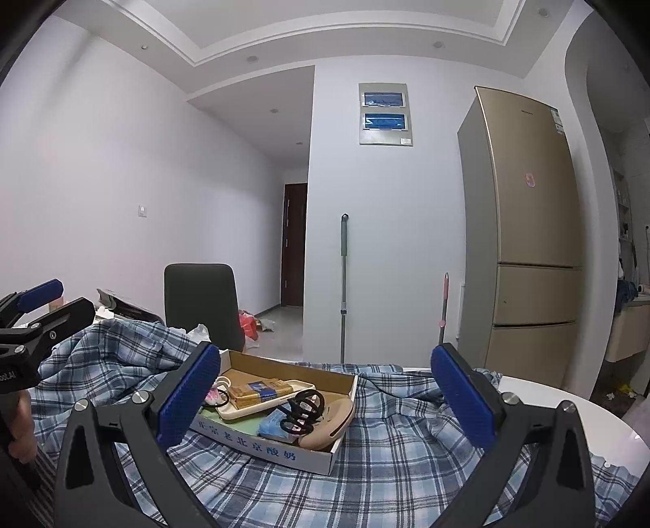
camera to the surface at (195, 183) distance pls
[meters] No need to be exact. Return JSON.
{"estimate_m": 2.1}
Which is closest to the camera between the surface at (263, 454) and the surface at (466, 280)? Return JSON.
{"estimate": "surface at (263, 454)"}
What's the distance to the surface at (222, 107) from the camera position (meters)? No need to be exact. Return JSON.
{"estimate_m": 2.0}
distance from camera to the surface at (234, 124) (meters)? No need to be exact. Return JSON.
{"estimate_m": 2.4}
What's the length of the vector from the surface at (195, 183) to the surface at (223, 227) (meters)? No need to be exact. Return JSON.
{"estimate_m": 0.7}
Camera-to-surface at (428, 304) range (meters)? No need to be exact. Return JSON.
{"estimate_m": 1.3}
